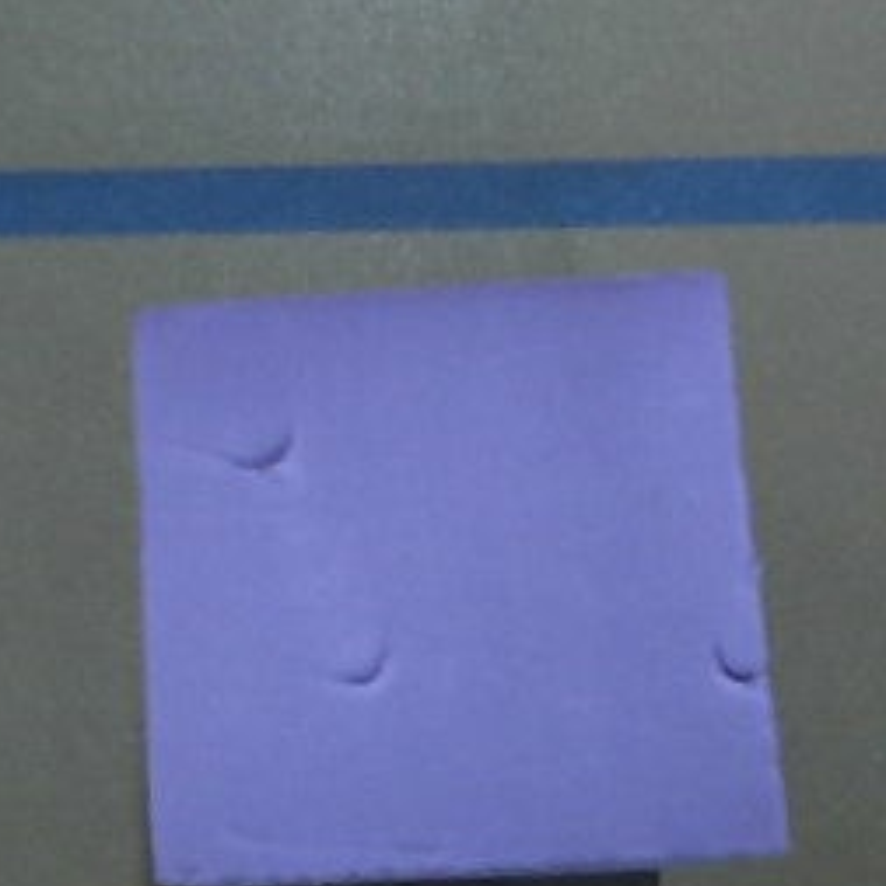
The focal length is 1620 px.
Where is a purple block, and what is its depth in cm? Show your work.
Pixel: (453, 572)
Edge pixels: (145, 600), (757, 564)
Span in the image = sqrt((757 - 145)^2 + (600 - 564)^2) = 613 px
Real span ≈ 6.0 cm
Distance from the camera = focal length * real span / span in the image = 1620 * 6.0 / 613 = 15.9 cm
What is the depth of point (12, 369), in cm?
22.9
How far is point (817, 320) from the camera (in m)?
0.224
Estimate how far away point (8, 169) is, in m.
0.234
